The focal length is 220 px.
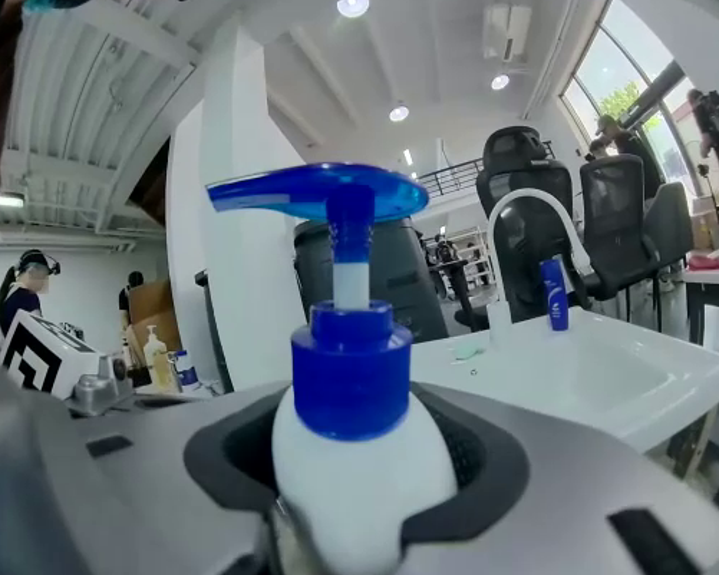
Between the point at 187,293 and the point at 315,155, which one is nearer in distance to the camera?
the point at 187,293

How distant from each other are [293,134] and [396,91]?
2.974 meters

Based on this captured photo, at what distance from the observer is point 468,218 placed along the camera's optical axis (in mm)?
5494

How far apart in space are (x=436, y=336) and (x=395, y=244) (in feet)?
1.338

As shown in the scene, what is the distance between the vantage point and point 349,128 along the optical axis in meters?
5.273

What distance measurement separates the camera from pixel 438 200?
538.0 cm

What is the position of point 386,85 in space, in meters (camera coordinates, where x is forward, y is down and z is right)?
(4.006, -4.899, 0.693)

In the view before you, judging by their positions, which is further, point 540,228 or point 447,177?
point 447,177

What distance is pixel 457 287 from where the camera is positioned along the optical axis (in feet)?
3.210

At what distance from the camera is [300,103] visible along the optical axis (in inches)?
172.67

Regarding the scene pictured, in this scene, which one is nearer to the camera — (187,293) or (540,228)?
(540,228)

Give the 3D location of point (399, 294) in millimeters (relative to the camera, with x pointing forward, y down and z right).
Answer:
(836, 29, 157)

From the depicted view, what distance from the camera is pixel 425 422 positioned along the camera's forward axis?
0.076 meters

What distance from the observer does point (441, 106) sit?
4548 millimetres

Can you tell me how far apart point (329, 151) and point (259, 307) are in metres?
6.596

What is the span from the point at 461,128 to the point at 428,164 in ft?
4.605

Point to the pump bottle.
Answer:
(355,462)

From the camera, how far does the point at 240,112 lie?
2.148 ft
